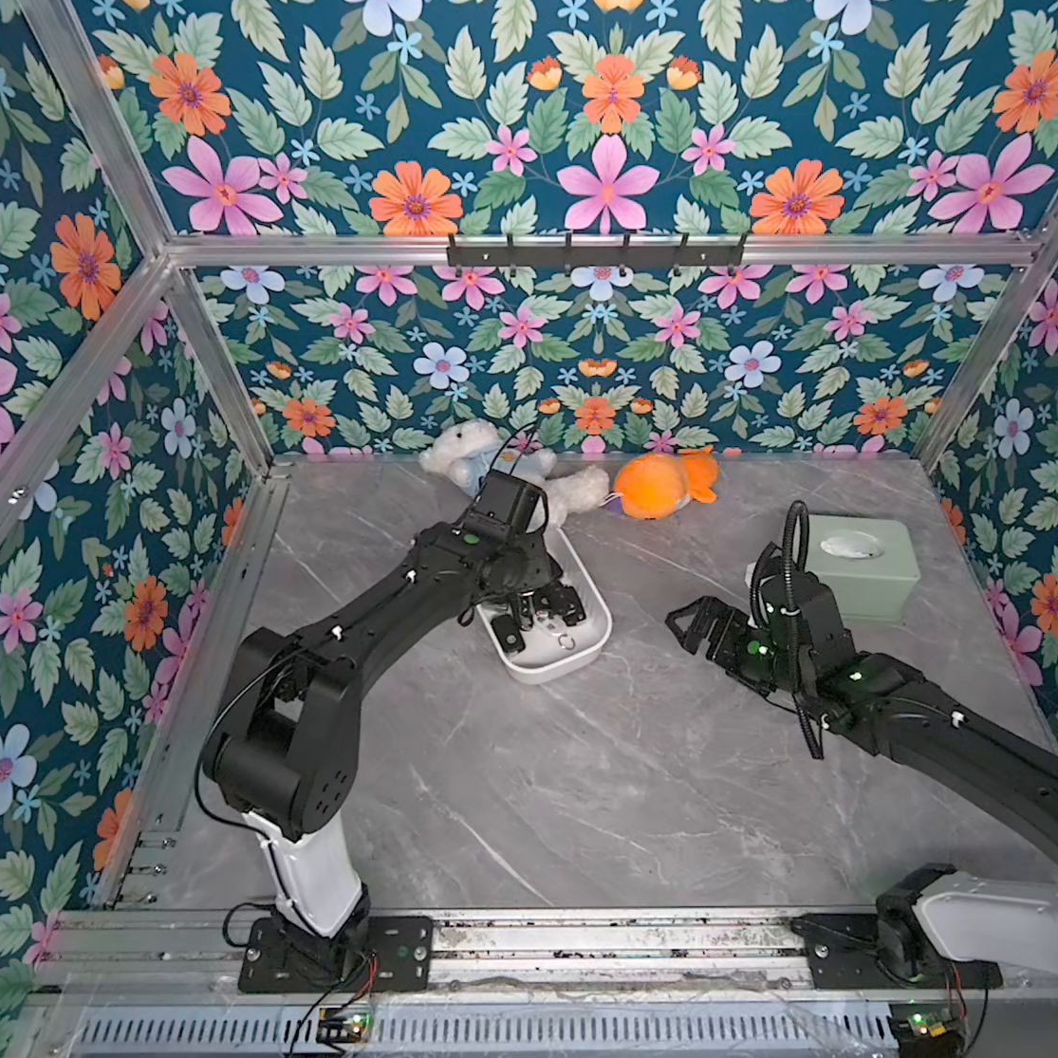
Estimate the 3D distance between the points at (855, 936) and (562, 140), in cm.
96.2
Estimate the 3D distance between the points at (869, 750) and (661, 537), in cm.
54.7
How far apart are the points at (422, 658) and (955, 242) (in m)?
0.936
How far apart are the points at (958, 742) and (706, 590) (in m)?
0.530
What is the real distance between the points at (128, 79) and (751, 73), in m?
0.716
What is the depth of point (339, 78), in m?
0.795
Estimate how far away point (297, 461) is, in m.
1.255
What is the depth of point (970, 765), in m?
0.518
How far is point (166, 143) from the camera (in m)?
0.852
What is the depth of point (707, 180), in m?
0.890
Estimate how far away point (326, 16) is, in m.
0.749
